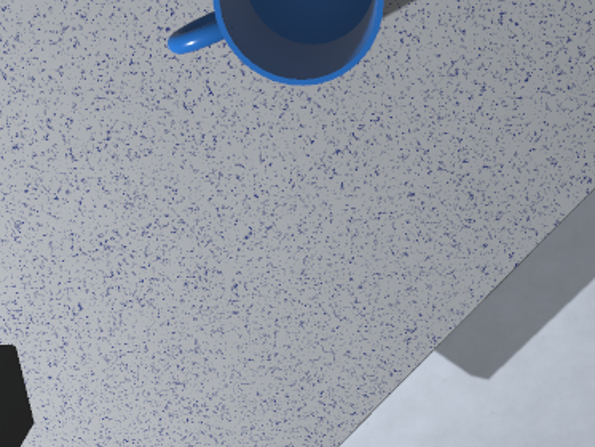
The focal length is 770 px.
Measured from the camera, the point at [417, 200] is 48 cm away.
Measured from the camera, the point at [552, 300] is 138 cm away.
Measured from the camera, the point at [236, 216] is 50 cm away.
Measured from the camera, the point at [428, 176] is 47 cm away.
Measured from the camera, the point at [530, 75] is 44 cm away.
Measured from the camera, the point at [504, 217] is 48 cm away.
